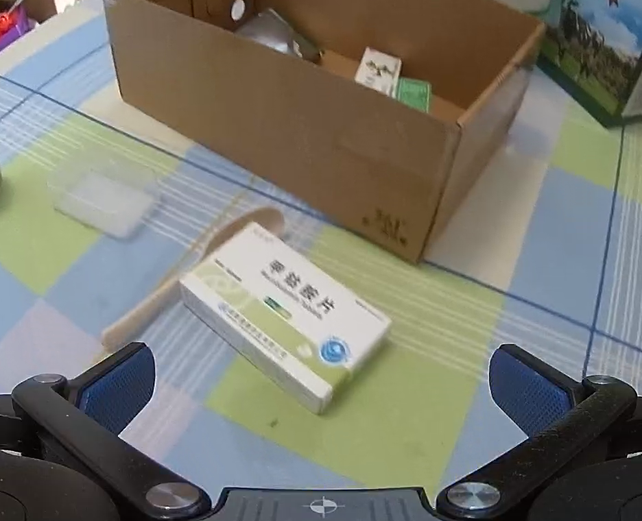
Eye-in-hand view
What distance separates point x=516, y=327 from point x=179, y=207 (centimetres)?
27.0cm
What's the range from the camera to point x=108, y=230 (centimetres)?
37.0cm
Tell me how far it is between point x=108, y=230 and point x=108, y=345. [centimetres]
10.4cm
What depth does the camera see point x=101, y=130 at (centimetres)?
44.1cm
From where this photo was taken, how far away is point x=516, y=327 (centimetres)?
34.4cm
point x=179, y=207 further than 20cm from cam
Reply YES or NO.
YES
